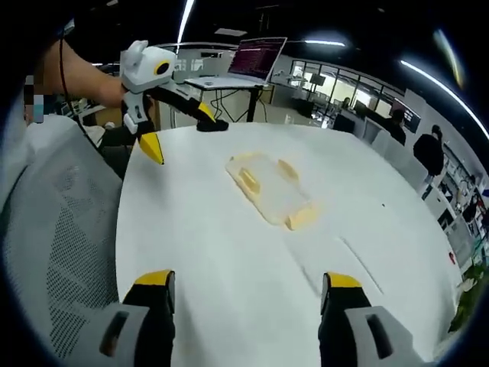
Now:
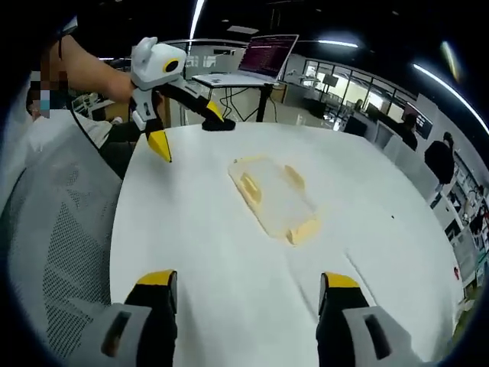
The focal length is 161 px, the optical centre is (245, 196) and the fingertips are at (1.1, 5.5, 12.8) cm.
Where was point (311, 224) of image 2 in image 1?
[306, 212]
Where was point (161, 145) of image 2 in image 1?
[153, 148]
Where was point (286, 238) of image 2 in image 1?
[285, 224]
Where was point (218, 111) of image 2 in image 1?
[209, 112]
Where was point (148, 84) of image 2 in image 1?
[140, 87]
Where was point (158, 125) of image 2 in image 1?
[150, 127]
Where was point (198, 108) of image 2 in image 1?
[189, 110]
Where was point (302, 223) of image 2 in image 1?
[298, 210]
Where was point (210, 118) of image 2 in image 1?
[202, 119]
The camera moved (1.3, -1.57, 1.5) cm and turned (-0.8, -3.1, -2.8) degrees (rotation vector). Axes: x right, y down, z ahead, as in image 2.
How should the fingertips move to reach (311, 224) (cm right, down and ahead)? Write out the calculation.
Same point in image 1: (306, 212)
Lens distortion: too large to triangulate
Depth: about 23.4 cm
Right of the camera: about 10.2 cm
Down from the camera: about 4.4 cm
From the fingertips = (right, down, depth) - fingertips = (10.2, 4.4, 23.4) - (1.1, 5.5, 12.8) = (9.1, -1.1, 10.6) cm
Between the fingers? no
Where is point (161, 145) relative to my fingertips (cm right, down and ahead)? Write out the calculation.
Same point in image 1: (153, 148)
Lens distortion: too large to triangulate
Depth: about 18.9 cm
Right of the camera: about -11.4 cm
Down from the camera: about -6.8 cm
From the fingertips = (right, down, depth) - fingertips = (-11.4, -6.8, 18.9) - (1.1, 5.5, 12.8) = (-12.5, -12.3, 6.1) cm
Between the fingers? no
